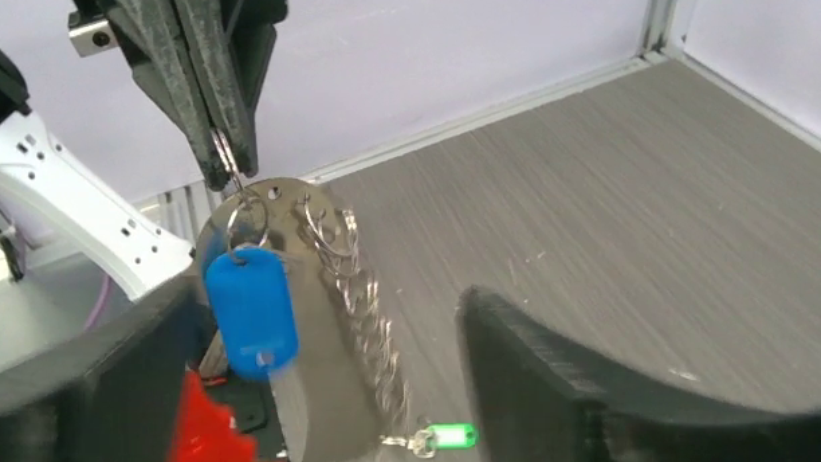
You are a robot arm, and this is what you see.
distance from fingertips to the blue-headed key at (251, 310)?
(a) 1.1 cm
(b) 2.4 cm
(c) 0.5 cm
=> (b)
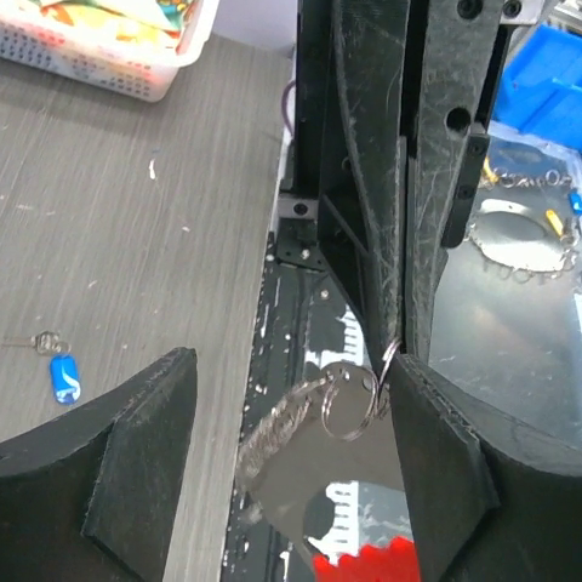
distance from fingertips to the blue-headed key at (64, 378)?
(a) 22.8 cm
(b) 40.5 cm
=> (b)
